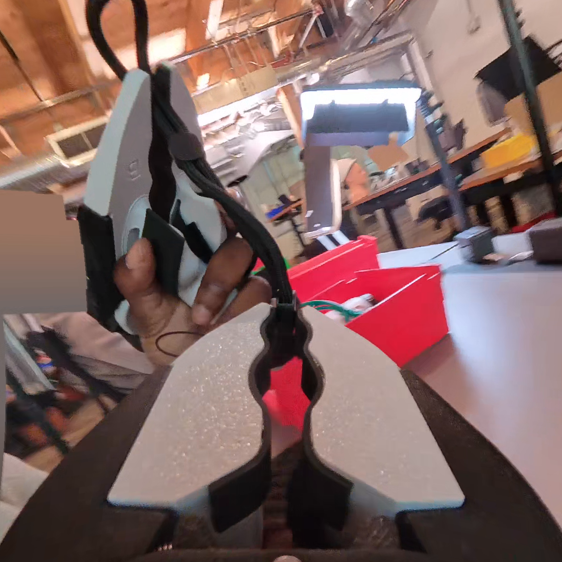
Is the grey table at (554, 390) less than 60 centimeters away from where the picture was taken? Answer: Yes
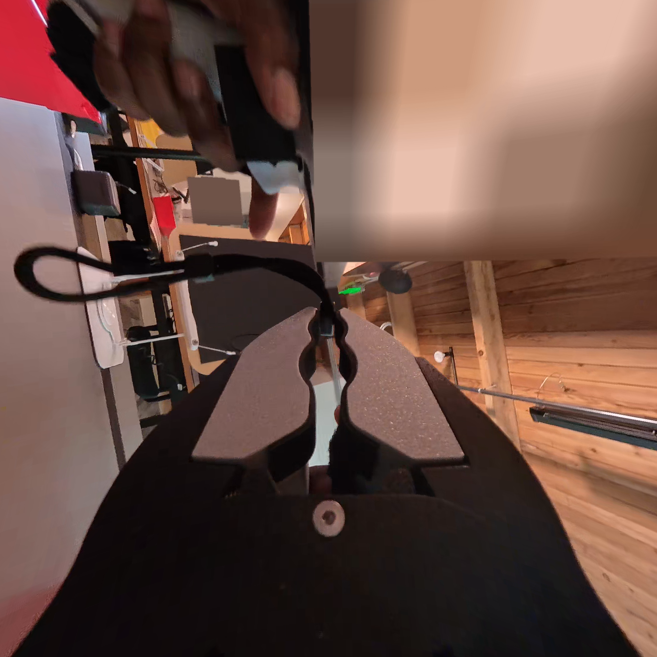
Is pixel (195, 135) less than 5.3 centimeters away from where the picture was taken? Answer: No
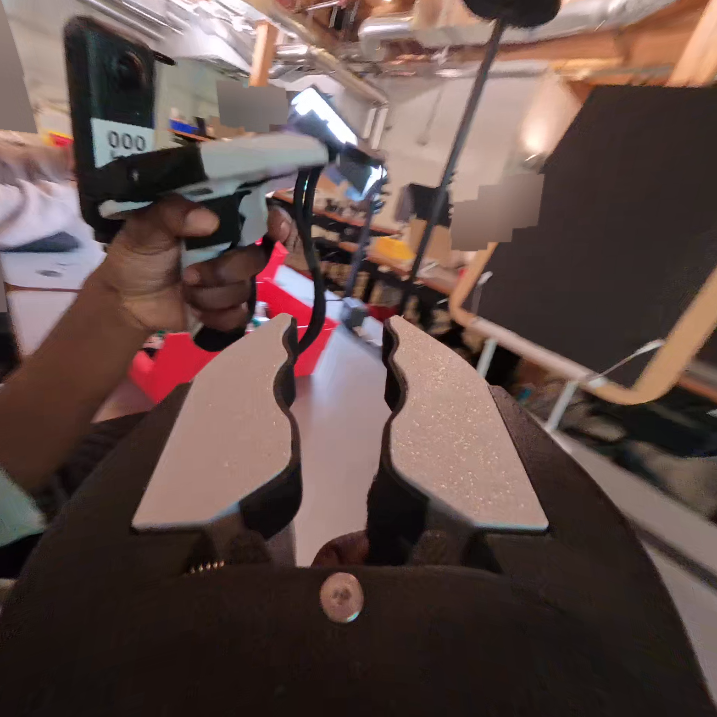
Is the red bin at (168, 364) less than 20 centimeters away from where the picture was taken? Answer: No
